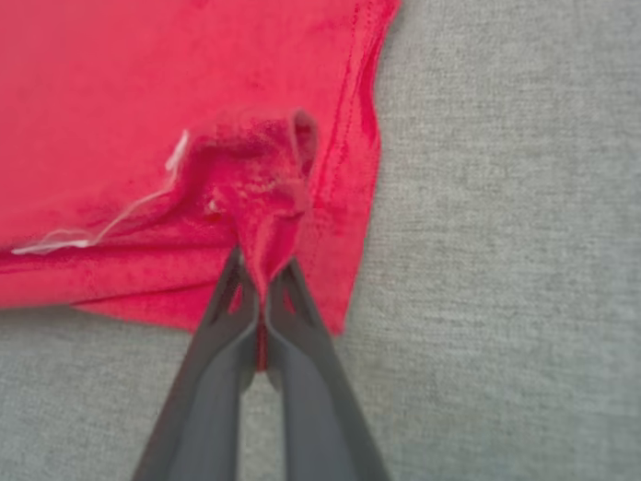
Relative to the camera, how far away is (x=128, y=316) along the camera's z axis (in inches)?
5.73

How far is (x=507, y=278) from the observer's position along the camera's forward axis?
0.423 feet

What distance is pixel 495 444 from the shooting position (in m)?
0.12

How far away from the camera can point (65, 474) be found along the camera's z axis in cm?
14.0

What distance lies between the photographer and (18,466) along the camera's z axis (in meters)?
0.14

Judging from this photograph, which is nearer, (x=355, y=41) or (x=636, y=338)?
(x=636, y=338)

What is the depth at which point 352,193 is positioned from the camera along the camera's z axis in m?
0.14

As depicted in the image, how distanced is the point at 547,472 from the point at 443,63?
118 mm

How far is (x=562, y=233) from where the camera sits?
0.13m

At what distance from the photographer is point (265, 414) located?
0.429 ft

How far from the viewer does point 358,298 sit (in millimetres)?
135

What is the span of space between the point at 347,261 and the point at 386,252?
0.01 metres

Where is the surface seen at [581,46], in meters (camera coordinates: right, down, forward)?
(0.078, -0.059, 0.146)

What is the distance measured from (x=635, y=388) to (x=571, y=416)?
1.6 cm

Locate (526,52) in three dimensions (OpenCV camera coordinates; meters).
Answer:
(0.063, -0.059, 0.148)

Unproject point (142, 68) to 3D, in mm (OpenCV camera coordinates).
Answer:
(-76, -74, 182)

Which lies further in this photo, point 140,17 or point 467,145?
point 140,17

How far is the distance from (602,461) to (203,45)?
182 mm

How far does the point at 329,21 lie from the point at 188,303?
4.33 inches

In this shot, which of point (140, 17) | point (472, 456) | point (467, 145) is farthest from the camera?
point (140, 17)

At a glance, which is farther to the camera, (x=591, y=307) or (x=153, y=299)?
(x=153, y=299)

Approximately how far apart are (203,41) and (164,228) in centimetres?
8.7

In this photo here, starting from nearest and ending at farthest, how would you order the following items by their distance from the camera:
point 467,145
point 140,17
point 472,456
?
point 472,456 → point 467,145 → point 140,17
